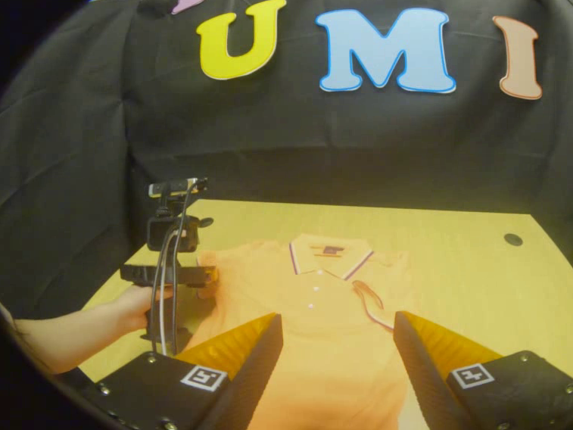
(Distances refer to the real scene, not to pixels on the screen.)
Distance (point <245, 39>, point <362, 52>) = 0.345 m.
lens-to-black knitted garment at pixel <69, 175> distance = Not in frame.
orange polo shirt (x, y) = <314, 329>
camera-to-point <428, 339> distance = 0.095 m.
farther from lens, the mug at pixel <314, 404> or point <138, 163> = No mug visible.
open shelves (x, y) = No open shelves in view.
